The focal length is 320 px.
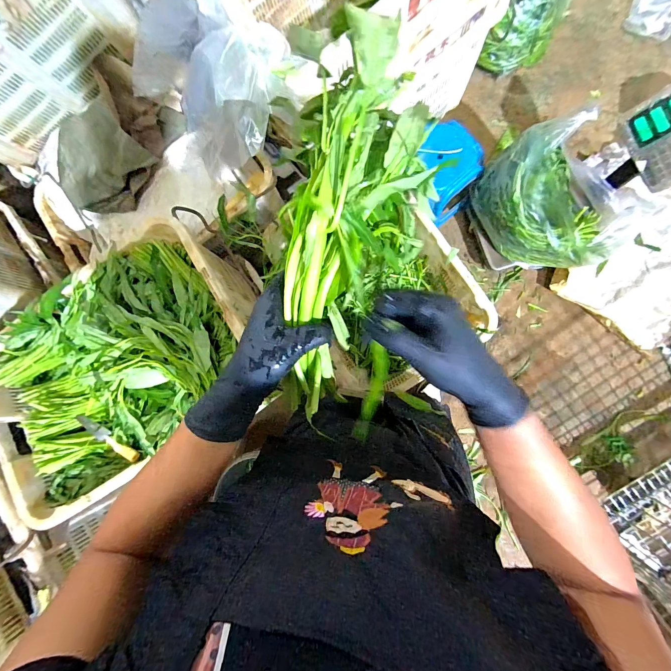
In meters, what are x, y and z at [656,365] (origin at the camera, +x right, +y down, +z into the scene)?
(1.165, 0.108, 1.175)

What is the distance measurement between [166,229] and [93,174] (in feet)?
1.237

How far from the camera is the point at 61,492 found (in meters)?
0.767

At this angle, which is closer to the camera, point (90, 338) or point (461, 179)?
point (90, 338)

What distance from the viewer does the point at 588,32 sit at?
1.285 metres

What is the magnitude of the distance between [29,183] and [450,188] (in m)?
1.376

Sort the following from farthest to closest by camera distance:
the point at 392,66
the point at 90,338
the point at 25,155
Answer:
the point at 25,155 → the point at 392,66 → the point at 90,338

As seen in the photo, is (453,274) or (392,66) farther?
(453,274)

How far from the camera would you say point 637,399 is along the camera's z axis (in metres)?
1.181

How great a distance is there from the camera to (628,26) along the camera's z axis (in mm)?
1282

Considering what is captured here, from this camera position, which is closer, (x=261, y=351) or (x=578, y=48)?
(x=261, y=351)

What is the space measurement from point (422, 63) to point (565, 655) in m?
1.082

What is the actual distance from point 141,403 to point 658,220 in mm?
1750

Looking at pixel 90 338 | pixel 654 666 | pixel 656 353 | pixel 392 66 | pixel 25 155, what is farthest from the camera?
pixel 656 353

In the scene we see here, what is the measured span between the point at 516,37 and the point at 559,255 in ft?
2.754

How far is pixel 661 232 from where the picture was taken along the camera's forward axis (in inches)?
46.16

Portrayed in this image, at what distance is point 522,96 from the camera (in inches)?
49.81

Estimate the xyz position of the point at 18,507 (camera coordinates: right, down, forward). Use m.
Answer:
(-0.726, 0.395, 0.720)

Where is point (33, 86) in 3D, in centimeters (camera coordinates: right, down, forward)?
(-78.9, -64.9, 81.3)

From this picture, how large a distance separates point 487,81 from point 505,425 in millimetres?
1628

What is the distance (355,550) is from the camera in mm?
215

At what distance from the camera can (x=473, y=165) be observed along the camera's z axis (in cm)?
104.9

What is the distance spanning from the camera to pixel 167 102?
0.911m
